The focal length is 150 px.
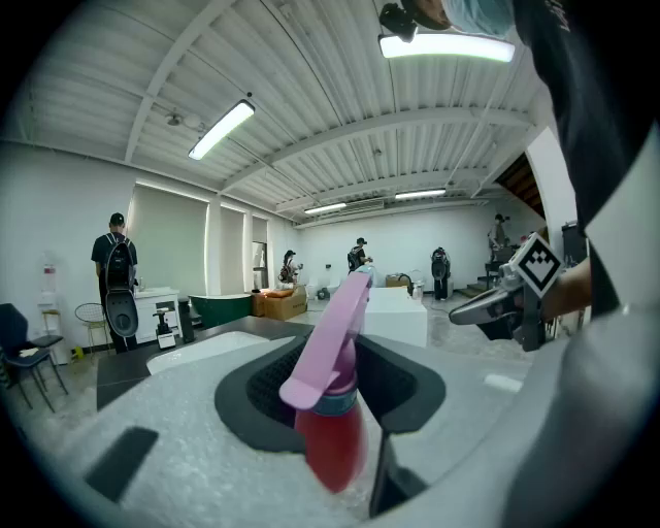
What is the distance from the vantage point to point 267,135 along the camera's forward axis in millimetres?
1787

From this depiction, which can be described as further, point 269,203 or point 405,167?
point 269,203

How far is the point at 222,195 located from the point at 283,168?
5.205ft

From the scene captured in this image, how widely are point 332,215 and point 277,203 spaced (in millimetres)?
1708

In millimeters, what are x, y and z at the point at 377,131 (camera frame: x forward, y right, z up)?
(1613, 613, 1705)

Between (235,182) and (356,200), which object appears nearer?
(235,182)

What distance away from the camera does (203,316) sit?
7.086ft

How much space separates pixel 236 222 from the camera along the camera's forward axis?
11.305 ft

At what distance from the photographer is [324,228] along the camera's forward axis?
524.9cm

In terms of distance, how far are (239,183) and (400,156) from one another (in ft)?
10.062

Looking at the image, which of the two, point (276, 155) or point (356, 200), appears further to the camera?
point (356, 200)

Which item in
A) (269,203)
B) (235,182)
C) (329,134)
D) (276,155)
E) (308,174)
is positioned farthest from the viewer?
(269,203)

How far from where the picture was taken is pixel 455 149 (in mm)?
1969

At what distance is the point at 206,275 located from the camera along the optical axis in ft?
8.913

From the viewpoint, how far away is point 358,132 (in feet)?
5.417

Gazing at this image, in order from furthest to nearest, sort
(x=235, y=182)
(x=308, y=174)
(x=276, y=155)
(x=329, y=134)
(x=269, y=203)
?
(x=269, y=203), (x=308, y=174), (x=235, y=182), (x=276, y=155), (x=329, y=134)

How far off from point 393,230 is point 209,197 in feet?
15.911

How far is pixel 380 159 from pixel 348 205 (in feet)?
6.192

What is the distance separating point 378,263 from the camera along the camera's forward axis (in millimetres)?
4650

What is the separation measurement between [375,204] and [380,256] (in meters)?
1.549

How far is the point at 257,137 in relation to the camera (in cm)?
178.4

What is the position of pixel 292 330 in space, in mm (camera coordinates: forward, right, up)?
(651, -170, -301)

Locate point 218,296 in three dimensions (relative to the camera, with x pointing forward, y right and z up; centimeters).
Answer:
(273.0, -228.3, -68.1)
